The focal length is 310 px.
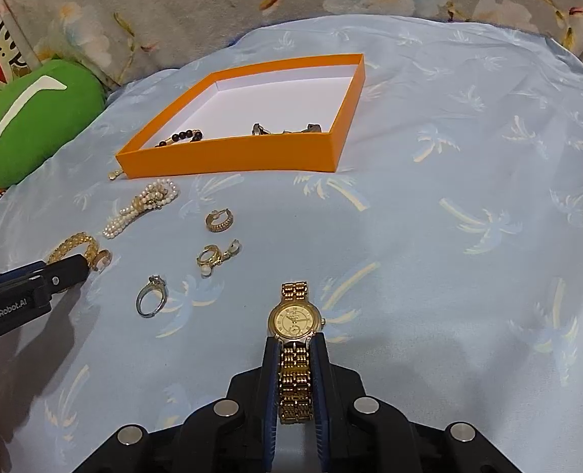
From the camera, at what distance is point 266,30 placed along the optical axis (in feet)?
1.469

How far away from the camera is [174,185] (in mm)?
246

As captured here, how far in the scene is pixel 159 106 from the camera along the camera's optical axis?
0.419m

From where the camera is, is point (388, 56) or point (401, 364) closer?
point (401, 364)

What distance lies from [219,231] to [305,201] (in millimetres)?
56

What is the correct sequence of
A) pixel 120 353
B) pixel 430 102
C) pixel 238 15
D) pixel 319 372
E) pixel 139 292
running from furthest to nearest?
pixel 238 15 > pixel 430 102 > pixel 139 292 > pixel 120 353 > pixel 319 372

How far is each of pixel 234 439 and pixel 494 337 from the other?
4.33 inches

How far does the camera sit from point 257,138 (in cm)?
21.0

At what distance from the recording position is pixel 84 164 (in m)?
0.366

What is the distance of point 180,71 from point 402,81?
39.3 cm

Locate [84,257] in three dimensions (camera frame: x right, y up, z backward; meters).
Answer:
(-0.146, -0.011, -0.186)

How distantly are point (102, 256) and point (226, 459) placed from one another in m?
0.191

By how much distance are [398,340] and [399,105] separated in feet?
0.765

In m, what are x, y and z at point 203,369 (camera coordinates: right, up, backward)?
(-0.040, -0.059, -0.128)

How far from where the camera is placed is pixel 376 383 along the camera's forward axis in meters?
0.109

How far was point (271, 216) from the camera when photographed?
19.2cm

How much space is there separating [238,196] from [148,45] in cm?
52.1

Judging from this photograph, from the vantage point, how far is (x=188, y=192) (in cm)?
23.4

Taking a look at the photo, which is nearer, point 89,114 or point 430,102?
point 430,102

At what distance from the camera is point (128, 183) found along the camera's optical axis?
0.909 feet

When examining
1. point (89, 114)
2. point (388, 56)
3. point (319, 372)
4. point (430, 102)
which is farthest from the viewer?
point (89, 114)

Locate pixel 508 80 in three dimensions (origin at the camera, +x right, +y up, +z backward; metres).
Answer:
(0.245, 0.188, -0.263)

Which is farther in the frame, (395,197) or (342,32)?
(342,32)
